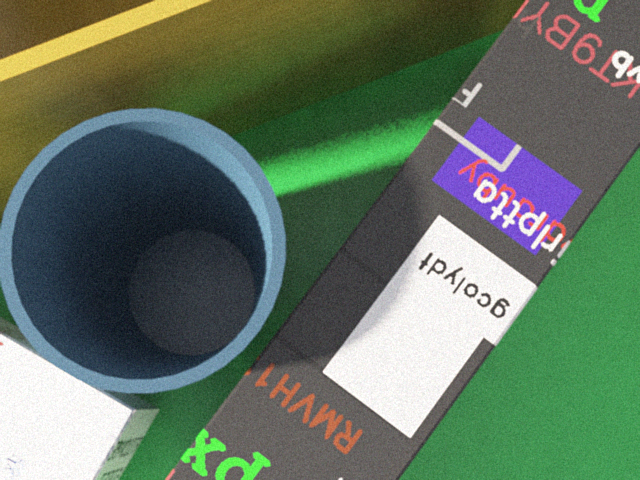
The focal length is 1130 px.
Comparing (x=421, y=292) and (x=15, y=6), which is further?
(x=15, y=6)

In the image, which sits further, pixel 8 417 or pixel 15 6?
pixel 15 6

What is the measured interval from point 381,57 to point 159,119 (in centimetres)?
10.8

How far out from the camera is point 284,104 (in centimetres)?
35.6

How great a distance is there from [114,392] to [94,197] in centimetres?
6.2

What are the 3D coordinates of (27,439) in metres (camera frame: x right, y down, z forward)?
(-0.080, 0.054, 0.307)

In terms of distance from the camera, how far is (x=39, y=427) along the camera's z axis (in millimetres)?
307

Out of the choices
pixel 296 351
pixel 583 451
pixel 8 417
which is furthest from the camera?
pixel 583 451

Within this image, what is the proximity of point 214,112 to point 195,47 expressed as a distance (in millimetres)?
60

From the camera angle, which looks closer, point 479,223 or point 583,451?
point 479,223

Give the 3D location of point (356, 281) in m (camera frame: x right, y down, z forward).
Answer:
(0.009, 0.010, 0.270)

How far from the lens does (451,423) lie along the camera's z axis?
0.354 m

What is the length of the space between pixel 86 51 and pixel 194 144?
3.5 centimetres

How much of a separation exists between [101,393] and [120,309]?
3.9 cm

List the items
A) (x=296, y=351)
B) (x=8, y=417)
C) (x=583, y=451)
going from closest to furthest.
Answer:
(x=296, y=351)
(x=8, y=417)
(x=583, y=451)

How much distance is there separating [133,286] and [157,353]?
0.101 feet

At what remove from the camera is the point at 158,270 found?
357 mm

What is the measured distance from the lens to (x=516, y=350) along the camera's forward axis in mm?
357

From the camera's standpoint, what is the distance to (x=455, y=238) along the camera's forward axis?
272mm

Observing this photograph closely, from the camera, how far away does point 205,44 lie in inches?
10.82

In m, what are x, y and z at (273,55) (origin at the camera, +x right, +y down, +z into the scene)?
(-0.013, -0.050, 0.304)

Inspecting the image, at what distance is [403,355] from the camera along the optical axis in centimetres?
26.8

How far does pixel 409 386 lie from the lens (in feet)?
0.874
